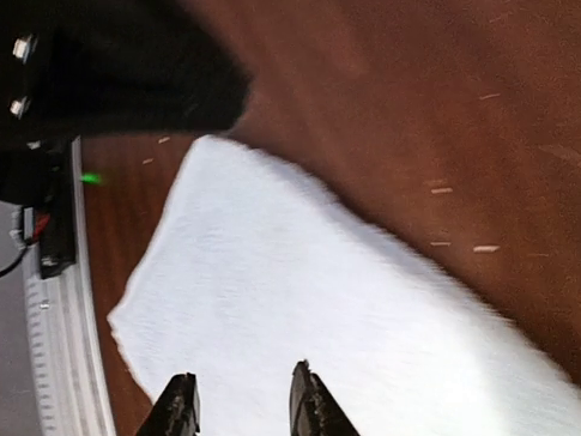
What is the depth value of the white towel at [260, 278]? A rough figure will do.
0.22m
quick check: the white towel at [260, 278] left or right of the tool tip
Right
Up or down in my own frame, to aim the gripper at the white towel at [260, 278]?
Down
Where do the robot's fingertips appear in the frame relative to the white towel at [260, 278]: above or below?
Below
